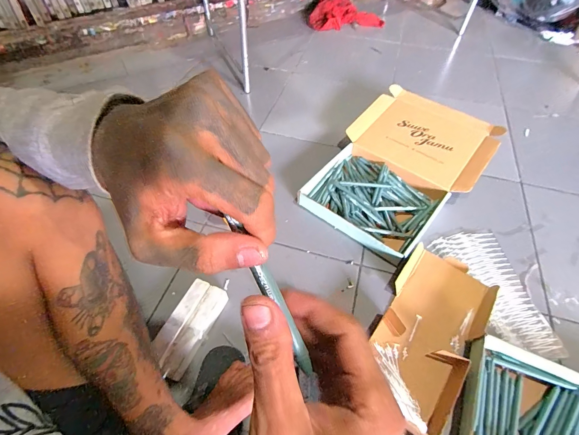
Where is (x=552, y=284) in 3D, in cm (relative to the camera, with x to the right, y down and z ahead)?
(58.7, 14.9, 67.3)

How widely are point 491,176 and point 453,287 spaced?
0.38 meters

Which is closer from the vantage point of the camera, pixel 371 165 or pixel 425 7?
pixel 371 165

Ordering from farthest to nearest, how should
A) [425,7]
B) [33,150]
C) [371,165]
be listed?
[425,7] → [371,165] → [33,150]

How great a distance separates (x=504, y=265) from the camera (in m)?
0.70

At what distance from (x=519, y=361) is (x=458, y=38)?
135.5cm

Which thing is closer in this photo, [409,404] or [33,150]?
[33,150]

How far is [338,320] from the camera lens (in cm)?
17.5

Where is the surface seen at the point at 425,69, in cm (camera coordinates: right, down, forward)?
(55.4, -60.1, 122.7)

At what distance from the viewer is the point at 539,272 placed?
689 mm

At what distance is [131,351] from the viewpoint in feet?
1.14

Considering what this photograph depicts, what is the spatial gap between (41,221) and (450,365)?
0.65m

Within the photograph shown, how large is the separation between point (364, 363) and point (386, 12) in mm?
1851

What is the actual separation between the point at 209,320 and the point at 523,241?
2.484 ft

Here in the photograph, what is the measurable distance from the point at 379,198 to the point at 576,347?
1.591 ft

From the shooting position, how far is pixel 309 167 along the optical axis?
85.2 centimetres

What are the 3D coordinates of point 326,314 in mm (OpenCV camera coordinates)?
(22, 58, 180)

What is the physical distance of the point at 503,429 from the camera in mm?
494

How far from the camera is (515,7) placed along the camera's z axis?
4.476 feet

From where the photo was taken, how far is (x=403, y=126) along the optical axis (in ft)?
2.93

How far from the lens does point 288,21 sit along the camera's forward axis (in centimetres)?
145.6

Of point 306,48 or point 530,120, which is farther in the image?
point 306,48

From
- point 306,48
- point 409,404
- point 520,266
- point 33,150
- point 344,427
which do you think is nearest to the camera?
point 344,427
